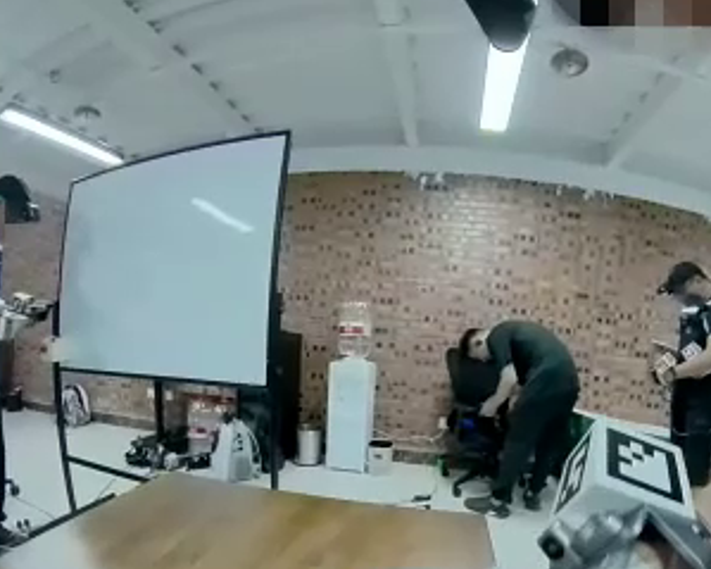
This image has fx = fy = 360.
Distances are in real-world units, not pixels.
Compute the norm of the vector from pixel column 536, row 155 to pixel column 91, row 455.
4.68 metres
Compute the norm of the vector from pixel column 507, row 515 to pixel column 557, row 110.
3.21 metres
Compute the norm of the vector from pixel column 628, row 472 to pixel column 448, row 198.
3.24 metres
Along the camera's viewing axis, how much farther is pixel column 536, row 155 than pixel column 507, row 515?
1.32 metres
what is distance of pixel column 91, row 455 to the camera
2.56 metres
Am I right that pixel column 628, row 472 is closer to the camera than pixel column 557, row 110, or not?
yep
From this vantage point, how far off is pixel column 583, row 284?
2.77 metres
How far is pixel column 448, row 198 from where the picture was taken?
3.20 metres
